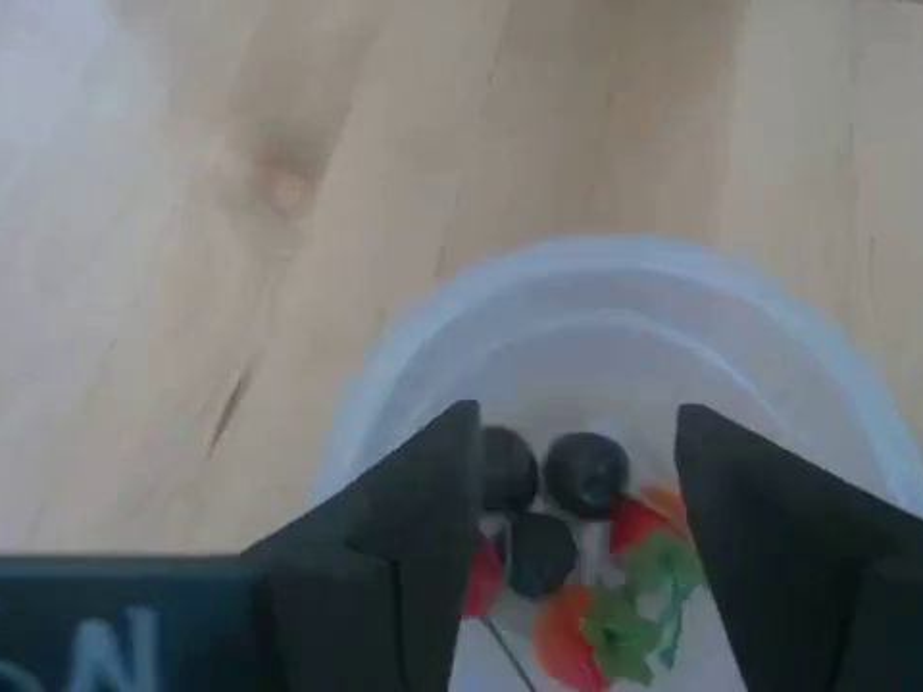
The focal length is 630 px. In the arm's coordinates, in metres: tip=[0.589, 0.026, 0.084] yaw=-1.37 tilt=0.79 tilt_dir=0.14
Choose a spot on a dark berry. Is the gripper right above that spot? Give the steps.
Dark berry: at (541, 556)
Spot straight below the gripper: (545, 504)
Gap right in the picture ≈ -0.002 m
Gap up in the picture ≈ -0.013 m
Picture right, in the arm's axes = (cos(yaw), sin(yaw)) = (cos(-1.37), sin(-1.37)) = (0.199, -0.980)
Picture up, in the arm's axes = (-sin(yaw), cos(yaw)) = (0.980, 0.199)
Move = gap right * picture right + gap up * picture up = -0.002 * (0.199, -0.980) + (-0.013) * (0.980, 0.199) = (-0.013, -0.001) m
New position = tip + move = (0.589, 0.026) + (-0.013, -0.001) = (0.576, 0.025) m
Length of the move = sqrt((-0.013)^2 + (-0.001)^2) = 0.013 m
Lined up (within 0.02 m)? 0.013 < 0.02, so yes
